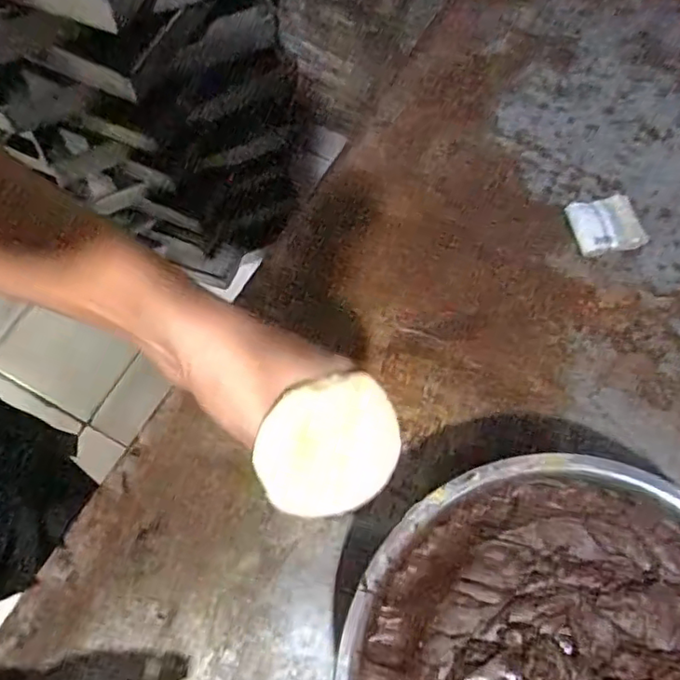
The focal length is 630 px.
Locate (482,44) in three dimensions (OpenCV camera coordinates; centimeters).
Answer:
(20.2, -42.0, 88.9)

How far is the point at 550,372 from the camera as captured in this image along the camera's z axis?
0.681 metres

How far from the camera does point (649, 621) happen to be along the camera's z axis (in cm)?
48.3

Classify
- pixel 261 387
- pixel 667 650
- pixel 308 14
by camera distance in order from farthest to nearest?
pixel 308 14 > pixel 667 650 > pixel 261 387

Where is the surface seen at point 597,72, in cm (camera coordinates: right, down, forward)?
(35.4, -36.8, 86.1)

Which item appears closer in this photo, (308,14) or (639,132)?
(639,132)

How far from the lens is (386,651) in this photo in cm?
49.2

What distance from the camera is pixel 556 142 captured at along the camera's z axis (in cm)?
81.3

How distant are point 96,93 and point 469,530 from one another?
0.892m

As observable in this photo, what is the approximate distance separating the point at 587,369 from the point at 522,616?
29.8 centimetres

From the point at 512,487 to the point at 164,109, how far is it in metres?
0.843

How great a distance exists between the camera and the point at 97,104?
3.340ft

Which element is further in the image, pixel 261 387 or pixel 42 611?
pixel 42 611

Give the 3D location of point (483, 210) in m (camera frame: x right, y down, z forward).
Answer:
(0.176, -0.158, 0.768)

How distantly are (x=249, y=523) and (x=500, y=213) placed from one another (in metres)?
0.467

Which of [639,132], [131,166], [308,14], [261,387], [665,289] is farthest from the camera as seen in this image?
[308,14]

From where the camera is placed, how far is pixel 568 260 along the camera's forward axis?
29.20 inches

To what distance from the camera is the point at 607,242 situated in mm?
744

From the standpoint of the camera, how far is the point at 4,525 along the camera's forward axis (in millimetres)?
596

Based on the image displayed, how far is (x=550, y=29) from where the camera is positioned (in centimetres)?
91.9

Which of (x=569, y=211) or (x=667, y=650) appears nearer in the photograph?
(x=667, y=650)

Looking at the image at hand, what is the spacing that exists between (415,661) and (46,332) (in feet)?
4.170

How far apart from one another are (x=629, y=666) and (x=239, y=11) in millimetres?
1110
